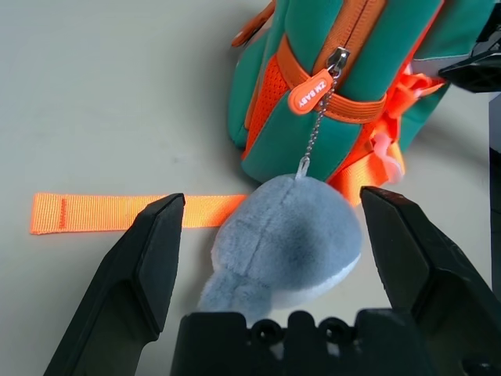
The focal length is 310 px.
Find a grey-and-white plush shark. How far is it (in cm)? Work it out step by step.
Location: (290, 235)
Edges: (235, 212), (308, 299)
Size in pixels = √((308 - 235)² + (299 - 212)²) = 114 px
True size ≈ 6.4 cm
Depth = focal length × true size / size in pixels = 310 × 6.4 / 114 = 17.4 cm
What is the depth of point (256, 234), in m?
0.170
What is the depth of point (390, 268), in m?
0.103
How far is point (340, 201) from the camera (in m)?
0.186
